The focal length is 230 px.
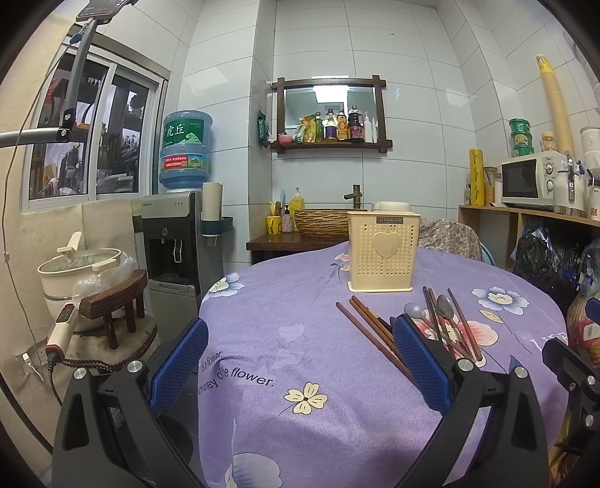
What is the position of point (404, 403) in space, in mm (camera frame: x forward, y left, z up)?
(163, -96, -139)

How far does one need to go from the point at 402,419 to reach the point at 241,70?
58.40 inches

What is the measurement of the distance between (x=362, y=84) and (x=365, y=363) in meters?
1.62

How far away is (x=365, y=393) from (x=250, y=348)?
147 mm

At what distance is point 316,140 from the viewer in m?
1.30

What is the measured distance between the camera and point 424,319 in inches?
12.18

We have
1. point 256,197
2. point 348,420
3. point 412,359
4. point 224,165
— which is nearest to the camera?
point 412,359

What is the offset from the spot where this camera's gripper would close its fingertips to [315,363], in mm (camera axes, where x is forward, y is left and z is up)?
(106, -17, -89)

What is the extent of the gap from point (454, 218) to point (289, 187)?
3.790ft

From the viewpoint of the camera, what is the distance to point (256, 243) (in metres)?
1.07

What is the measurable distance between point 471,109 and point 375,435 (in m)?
1.94

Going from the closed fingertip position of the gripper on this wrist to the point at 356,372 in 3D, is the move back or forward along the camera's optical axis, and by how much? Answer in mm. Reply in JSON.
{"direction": "forward", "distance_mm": 85}

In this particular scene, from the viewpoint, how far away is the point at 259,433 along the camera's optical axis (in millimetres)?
151

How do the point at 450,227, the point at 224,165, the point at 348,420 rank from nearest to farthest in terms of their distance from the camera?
the point at 348,420
the point at 450,227
the point at 224,165

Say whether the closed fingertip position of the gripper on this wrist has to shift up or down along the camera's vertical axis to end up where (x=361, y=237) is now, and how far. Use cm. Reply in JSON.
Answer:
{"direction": "up", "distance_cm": 6.2}

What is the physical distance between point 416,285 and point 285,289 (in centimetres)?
28.3

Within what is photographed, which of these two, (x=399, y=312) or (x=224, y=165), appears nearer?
(x=399, y=312)

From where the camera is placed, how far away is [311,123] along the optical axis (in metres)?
1.28

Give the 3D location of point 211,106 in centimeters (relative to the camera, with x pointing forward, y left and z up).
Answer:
(103.5, 50.0, 82.0)

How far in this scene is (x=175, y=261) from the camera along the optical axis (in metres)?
0.95

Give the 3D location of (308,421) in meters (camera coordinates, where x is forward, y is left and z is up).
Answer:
(0.156, -0.007, -0.143)

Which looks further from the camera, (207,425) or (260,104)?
(260,104)

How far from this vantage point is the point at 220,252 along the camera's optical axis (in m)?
1.17

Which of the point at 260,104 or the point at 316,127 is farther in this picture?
the point at 316,127

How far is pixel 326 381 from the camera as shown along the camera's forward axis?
20.6cm

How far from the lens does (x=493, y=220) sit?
1.08 m

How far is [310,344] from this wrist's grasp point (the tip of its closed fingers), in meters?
0.17
